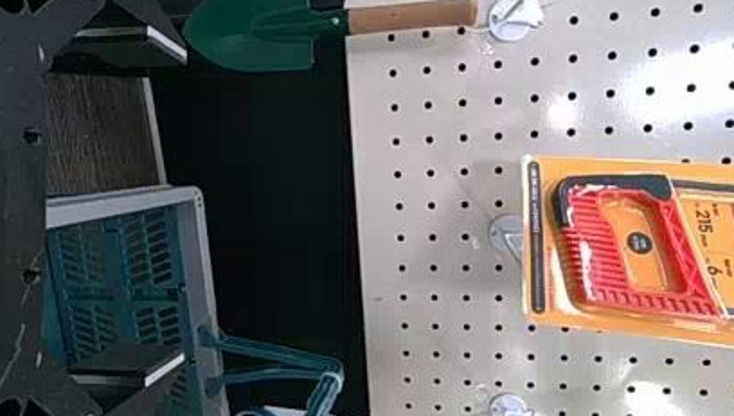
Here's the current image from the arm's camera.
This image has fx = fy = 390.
Depth-wise, the spot at pixel x=198, y=269 exceeds the spot at pixel x=630, y=191 by 8.2 cm.
From the viewpoint of this photo, the spot at pixel x=112, y=179 is 44.9 cm away.
The depth of the spot at pixel x=716, y=254 is 25.0 cm.
